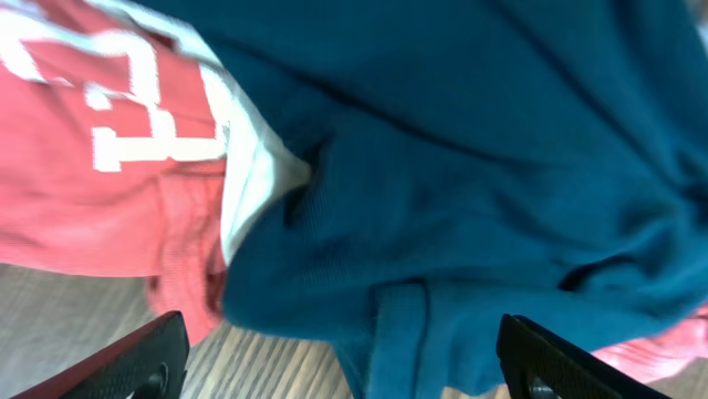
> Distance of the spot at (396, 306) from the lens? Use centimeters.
It's about 14.1 cm away.
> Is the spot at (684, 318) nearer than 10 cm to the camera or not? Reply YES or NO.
NO
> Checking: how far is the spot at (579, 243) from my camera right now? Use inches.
6.1 in from the camera.
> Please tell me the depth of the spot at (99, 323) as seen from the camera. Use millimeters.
Estimated at 140 mm.
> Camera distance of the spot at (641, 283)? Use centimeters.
Looks like 16.3 cm.
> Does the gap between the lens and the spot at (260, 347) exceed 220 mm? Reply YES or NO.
NO
